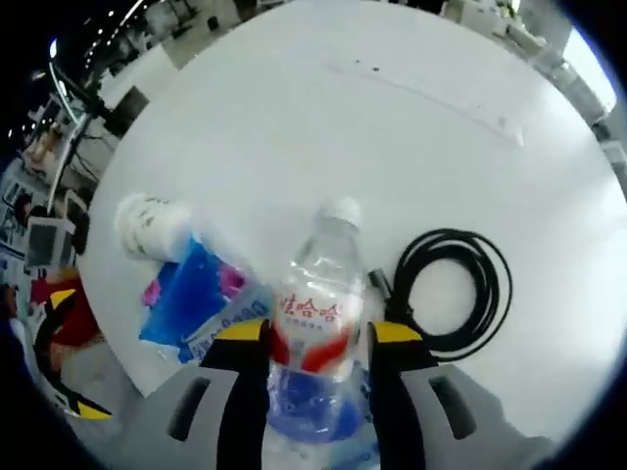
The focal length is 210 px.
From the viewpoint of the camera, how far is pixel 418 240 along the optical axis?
0.151 metres

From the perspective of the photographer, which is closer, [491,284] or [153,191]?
[491,284]

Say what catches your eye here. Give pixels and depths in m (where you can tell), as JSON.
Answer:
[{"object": "blue tissue pack", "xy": [191, 295], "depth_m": 0.147}, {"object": "water bottle", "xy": [315, 323]}, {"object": "black cable coil", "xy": [452, 292]}]

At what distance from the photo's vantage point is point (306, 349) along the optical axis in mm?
96

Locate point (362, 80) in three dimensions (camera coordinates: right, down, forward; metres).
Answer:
(0.058, -0.195, 0.214)

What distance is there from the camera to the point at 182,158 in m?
0.223

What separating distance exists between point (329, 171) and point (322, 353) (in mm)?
148

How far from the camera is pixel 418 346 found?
2.93 inches

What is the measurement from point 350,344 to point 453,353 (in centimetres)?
11.1

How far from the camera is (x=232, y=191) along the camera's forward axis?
0.195 meters

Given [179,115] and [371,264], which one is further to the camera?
[179,115]

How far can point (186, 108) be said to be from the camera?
260 millimetres

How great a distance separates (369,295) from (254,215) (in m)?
0.121

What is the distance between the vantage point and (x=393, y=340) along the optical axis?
0.083m

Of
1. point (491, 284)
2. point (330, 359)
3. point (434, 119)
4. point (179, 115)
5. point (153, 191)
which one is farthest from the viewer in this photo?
point (179, 115)

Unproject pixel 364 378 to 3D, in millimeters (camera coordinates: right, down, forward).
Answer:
(37, 116, 131)

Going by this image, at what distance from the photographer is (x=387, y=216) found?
0.166 m

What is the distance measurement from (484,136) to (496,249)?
0.139 meters
